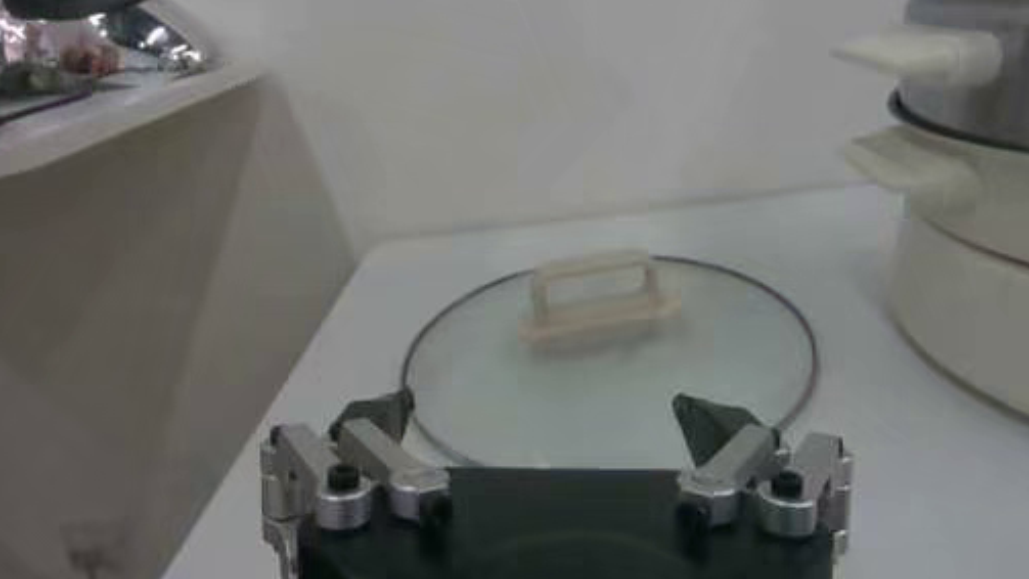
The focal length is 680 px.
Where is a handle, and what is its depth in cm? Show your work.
Pixel: (602, 314)
Edges: (590, 257), (602, 329)
Size in pixels = sqrt((602 - 590)**2 + (329 - 257)**2) = 73 px
Real size ~ 5.0 cm
Depth = focal length * real size / size in pixels = 680 * 5.0 / 73 = 46.6 cm
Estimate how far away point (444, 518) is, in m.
0.151
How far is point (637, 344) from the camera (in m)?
0.464
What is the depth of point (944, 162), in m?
0.334
